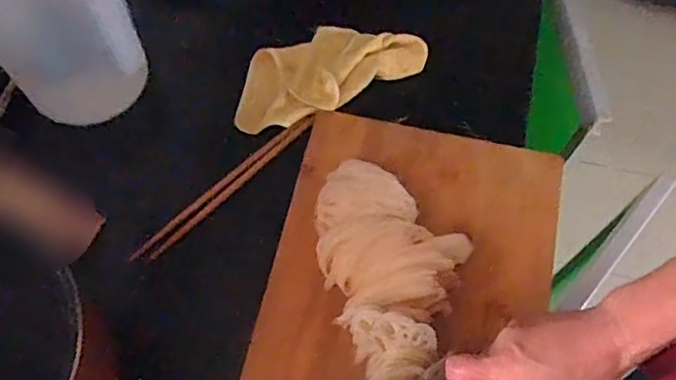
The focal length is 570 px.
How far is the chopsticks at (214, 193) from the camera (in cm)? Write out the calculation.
Edges: (139, 260), (310, 115)
True size ≈ 22.7 cm
Size in pixels = √((310 - 139)² + (260 - 115)²) = 224 px
Depth = focal length × true size / size in pixels = 570 × 22.7 / 224 = 57.8 cm
